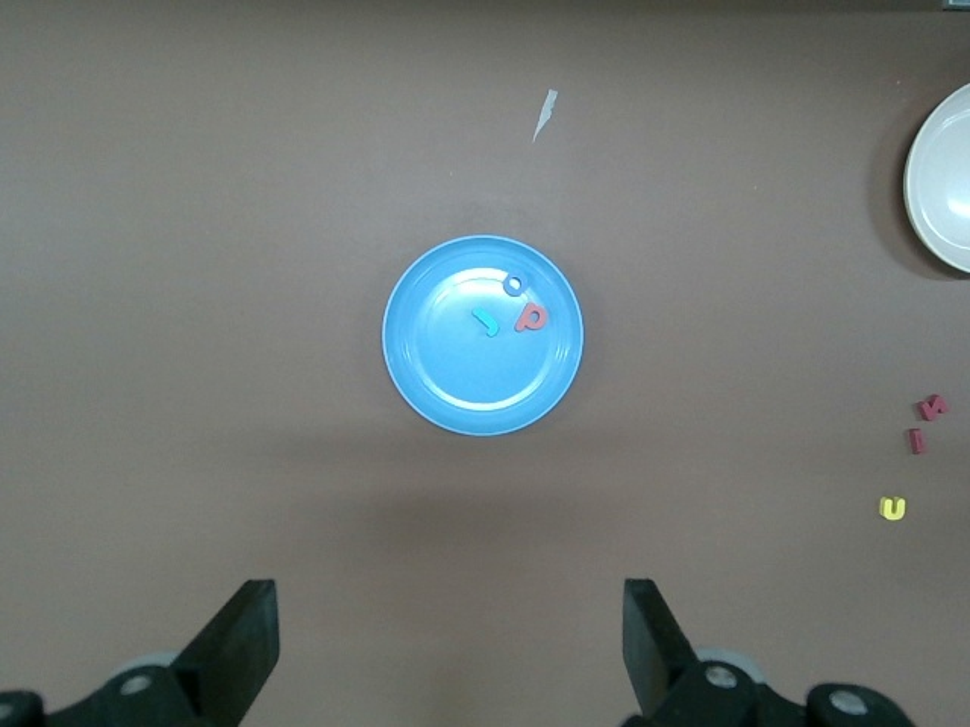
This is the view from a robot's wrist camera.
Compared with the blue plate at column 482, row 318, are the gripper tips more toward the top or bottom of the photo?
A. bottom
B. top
A

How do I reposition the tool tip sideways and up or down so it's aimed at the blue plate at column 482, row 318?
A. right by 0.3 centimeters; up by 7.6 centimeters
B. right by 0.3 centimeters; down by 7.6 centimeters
A

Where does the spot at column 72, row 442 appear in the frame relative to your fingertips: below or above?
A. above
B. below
A

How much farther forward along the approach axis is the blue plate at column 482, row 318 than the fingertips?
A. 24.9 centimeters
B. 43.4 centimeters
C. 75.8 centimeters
B

